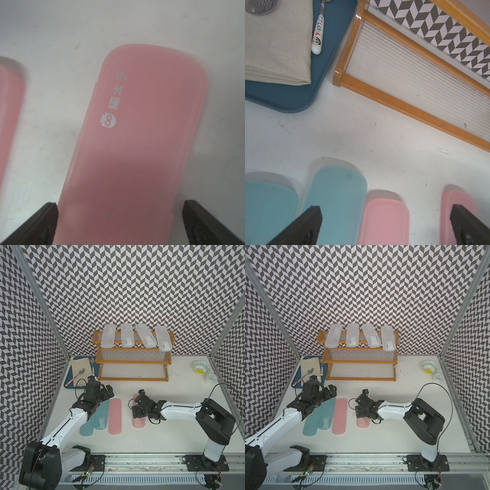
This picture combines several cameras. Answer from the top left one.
Report the horizontal and vertical correction that brings the gripper in line with the case at [139, 127]. Answer in centimeters. Roughly is fine.
Answer: To face the case at [139, 127] head-on, the hand should translate 2cm to the right and 4cm up.
how far in front of the tool tip is the case at [139, 127], along the approach
Answer in centimeters. Roughly is fine.
Answer: The fingertips would come level with the case at [139, 127] after a forward move of 3cm.
